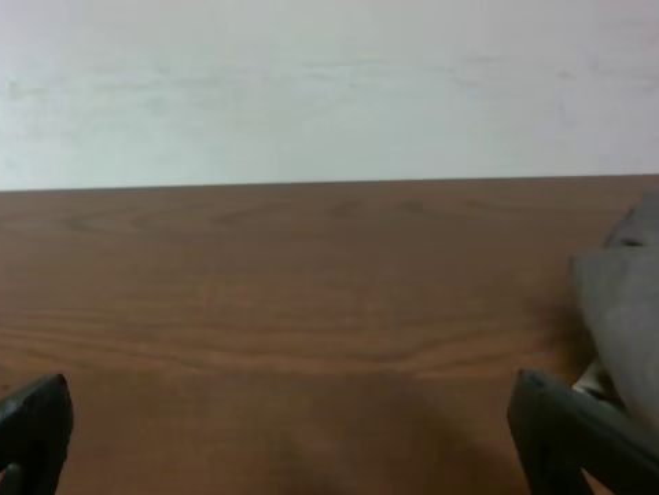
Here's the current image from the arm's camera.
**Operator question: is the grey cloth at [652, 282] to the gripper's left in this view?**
Nope.

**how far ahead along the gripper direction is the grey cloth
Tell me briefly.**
I'd say 0.130 m.

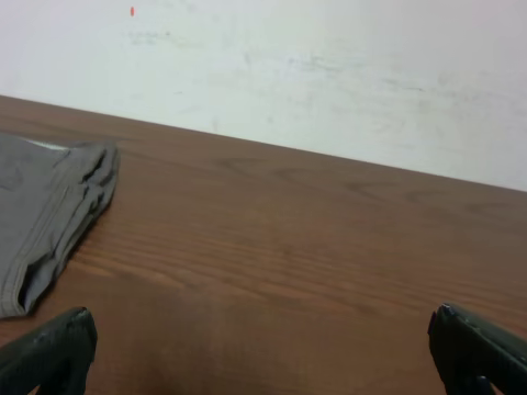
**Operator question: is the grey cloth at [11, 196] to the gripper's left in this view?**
Yep.

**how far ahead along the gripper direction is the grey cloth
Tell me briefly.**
I'd say 0.252 m.

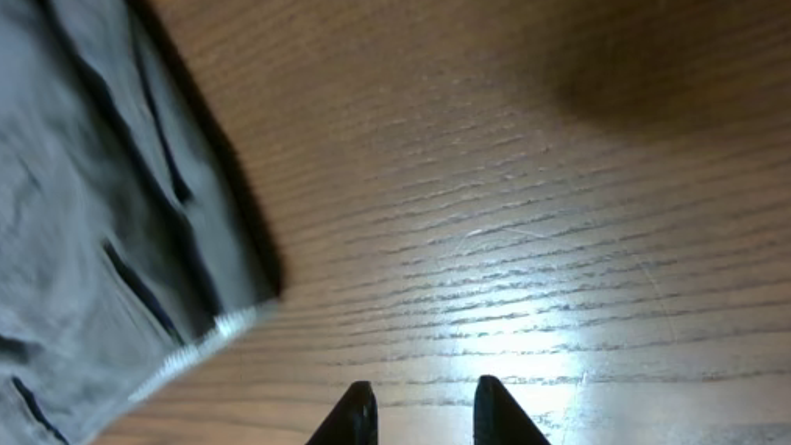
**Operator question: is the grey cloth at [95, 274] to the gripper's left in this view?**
Yep.

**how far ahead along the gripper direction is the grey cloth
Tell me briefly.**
I'd say 0.123 m.

